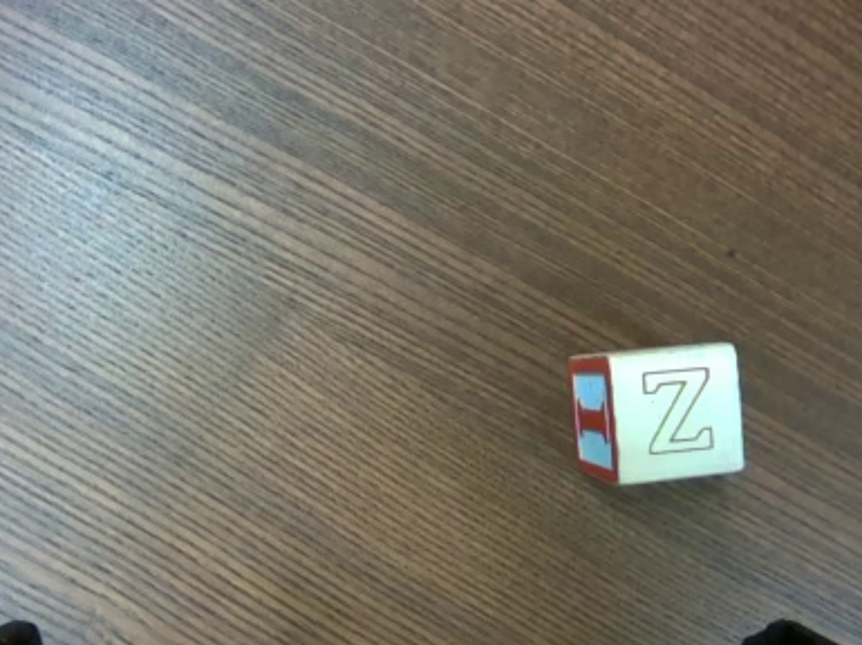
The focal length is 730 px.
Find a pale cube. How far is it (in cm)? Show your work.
Pixel: (657, 395)
Endpoints: (576, 422), (739, 407)
Span in pixels = sqrt((739 - 576)**2 + (422 - 407)**2) = 164 px
True span ~ 3.7 cm
Distance from the camera = focal length * true span / span in pixels = 730 * 3.7 / 164 = 16.5 cm
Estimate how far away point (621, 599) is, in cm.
19.6
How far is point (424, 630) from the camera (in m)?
0.192
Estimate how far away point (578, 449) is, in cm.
18.8
